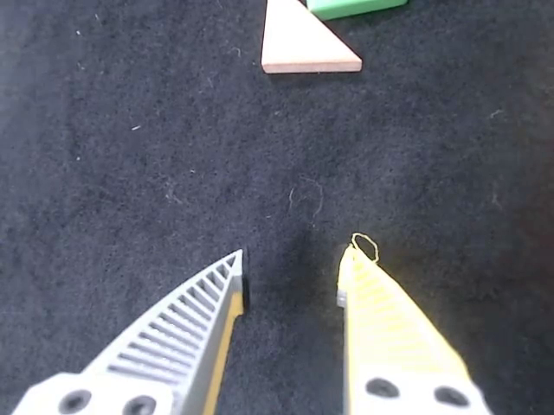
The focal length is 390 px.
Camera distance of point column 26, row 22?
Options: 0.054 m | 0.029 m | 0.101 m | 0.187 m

0.187 m

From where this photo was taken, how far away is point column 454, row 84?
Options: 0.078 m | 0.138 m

0.138 m

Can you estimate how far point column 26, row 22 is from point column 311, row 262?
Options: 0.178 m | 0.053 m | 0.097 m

0.178 m

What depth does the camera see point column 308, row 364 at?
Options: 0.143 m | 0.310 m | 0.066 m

0.143 m

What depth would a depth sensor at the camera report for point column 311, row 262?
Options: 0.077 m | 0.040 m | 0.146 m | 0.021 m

0.146 m

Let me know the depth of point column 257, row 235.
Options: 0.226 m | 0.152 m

0.152 m

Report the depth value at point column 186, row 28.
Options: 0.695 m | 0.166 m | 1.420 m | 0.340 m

0.166 m

